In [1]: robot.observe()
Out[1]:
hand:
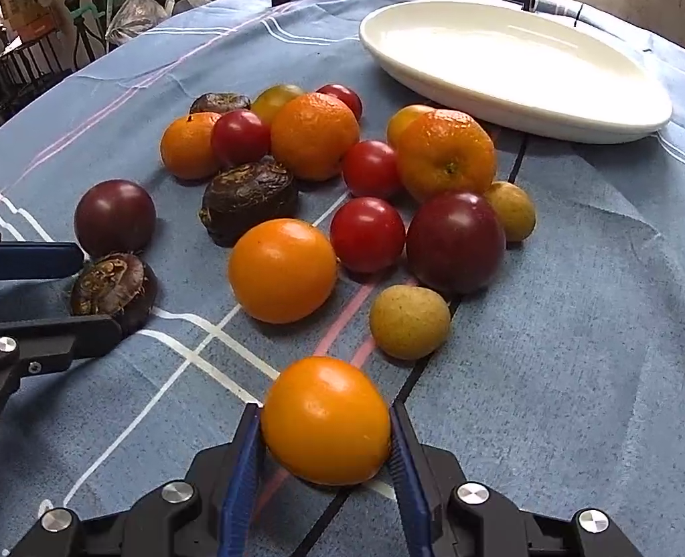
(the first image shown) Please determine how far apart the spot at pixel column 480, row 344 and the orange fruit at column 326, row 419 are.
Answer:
7.1 centimetres
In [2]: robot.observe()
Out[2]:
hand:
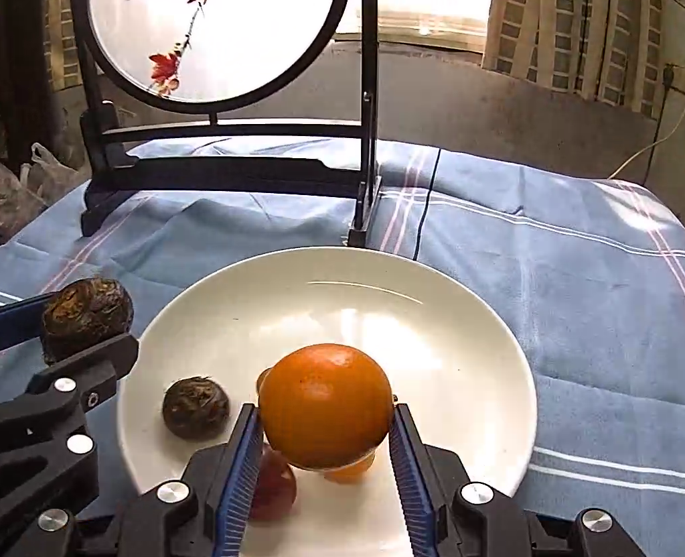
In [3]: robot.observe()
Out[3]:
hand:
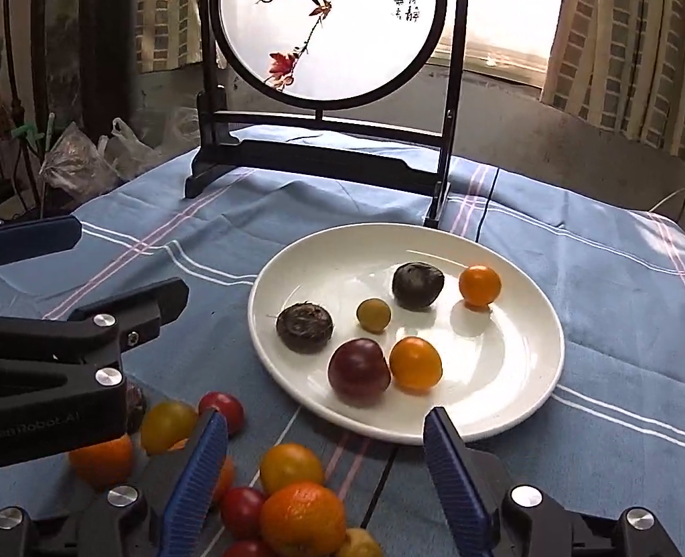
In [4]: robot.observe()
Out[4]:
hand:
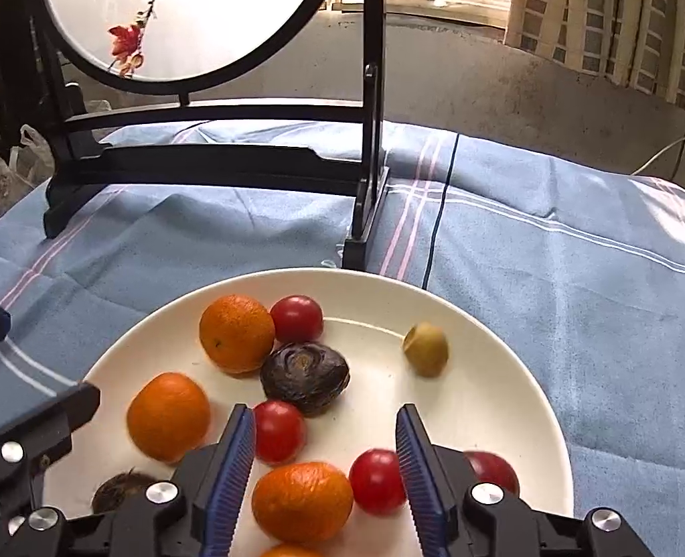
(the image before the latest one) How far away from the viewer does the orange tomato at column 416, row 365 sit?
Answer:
27.1 centimetres
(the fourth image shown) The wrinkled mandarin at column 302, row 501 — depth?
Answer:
14.2 centimetres
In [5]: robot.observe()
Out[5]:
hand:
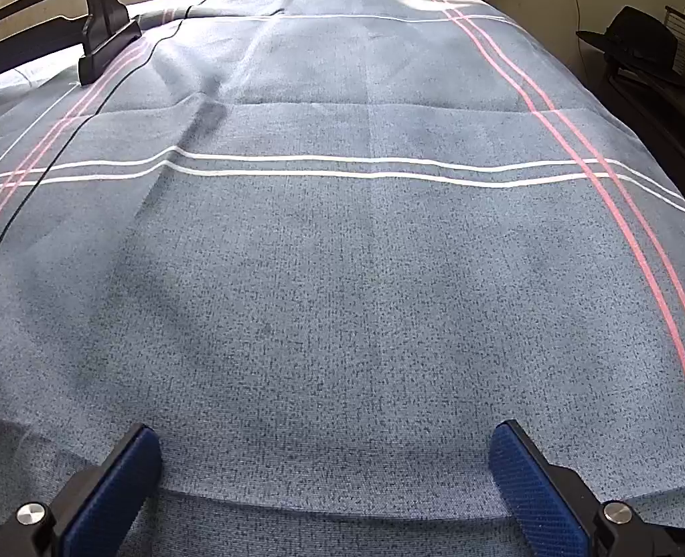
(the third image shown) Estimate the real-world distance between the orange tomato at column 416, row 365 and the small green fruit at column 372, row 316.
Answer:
6.6 centimetres
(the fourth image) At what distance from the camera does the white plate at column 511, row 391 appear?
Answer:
20.1 centimetres
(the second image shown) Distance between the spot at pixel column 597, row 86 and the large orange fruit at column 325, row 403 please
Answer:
94.9 centimetres
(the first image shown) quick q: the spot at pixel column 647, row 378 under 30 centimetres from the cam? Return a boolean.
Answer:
true
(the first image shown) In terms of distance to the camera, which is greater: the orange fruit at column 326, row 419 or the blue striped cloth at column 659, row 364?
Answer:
the blue striped cloth
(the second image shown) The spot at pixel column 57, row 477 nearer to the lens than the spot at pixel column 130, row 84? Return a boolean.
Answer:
true
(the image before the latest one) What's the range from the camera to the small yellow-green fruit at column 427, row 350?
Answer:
22.0 centimetres
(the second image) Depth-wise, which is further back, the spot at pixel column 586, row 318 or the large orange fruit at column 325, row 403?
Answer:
the spot at pixel column 586, row 318
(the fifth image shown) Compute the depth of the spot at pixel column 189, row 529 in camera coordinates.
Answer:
8.9 centimetres
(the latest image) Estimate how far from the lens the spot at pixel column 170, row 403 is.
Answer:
11.4 centimetres
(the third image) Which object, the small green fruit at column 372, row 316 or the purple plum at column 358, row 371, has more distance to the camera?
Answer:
the small green fruit
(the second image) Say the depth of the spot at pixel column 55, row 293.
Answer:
14.9 centimetres
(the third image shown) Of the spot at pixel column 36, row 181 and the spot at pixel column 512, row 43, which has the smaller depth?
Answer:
the spot at pixel column 512, row 43
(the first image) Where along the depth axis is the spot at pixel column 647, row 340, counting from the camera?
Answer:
13.8 centimetres
